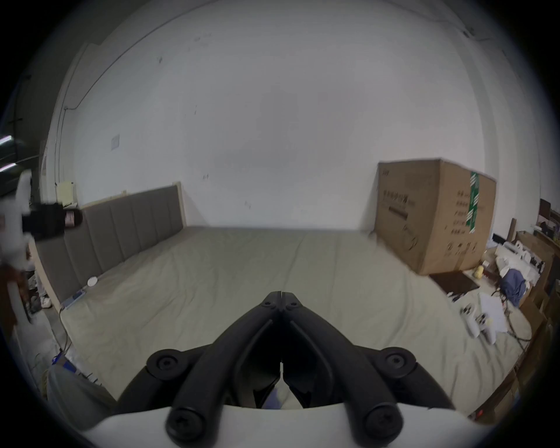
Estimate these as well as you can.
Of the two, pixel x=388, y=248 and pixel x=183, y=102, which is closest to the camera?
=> Pixel x=388, y=248
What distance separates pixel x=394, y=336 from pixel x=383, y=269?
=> Approximately 35.6 cm
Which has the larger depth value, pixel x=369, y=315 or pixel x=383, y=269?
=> Pixel x=383, y=269
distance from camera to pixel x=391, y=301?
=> Approximately 42.0 cm
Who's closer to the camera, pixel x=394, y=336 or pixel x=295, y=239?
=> Pixel x=394, y=336
